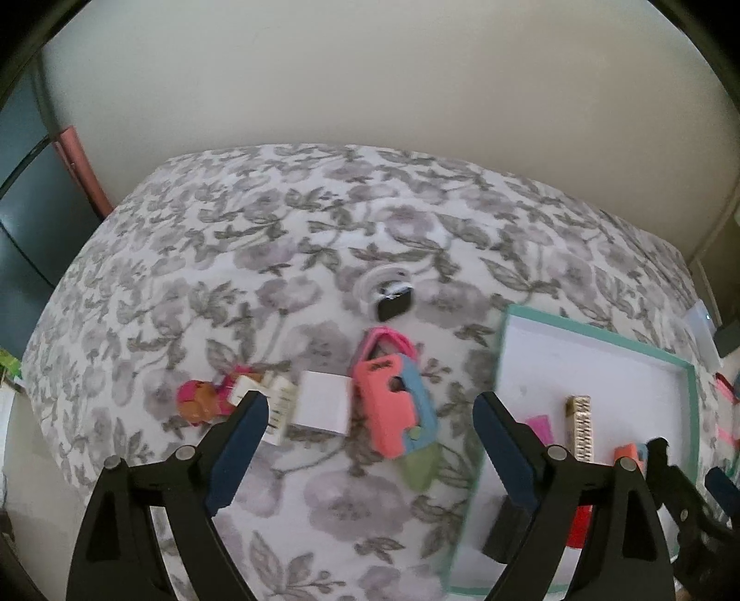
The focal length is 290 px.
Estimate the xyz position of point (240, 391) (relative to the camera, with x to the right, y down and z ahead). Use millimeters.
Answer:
(-89, 51, 178)

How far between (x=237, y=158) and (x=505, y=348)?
1.847 feet

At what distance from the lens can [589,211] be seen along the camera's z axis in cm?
32.5

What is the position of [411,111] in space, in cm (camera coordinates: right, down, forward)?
(7.0, -34.2, 37.6)

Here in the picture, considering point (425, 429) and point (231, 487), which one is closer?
point (231, 487)

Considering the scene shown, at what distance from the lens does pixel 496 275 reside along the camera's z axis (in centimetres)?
26.9

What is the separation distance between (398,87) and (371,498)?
0.53 metres

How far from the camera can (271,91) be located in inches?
15.66

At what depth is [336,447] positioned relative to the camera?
0.646 ft

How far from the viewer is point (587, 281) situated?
0.26 meters

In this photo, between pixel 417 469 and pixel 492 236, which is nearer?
pixel 417 469

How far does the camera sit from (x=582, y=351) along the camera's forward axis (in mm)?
216

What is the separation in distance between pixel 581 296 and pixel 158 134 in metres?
1.02

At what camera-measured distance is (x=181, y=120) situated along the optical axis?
18.77 inches

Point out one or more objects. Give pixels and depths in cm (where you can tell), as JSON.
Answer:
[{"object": "white plug adapter", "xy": [278, 407], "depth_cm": 19.5}, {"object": "white band", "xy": [393, 303]}, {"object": "white square charger", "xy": [324, 407], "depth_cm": 18.9}]

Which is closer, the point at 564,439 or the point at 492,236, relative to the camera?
the point at 564,439

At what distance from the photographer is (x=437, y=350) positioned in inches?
9.19

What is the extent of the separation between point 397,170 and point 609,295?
33.5cm
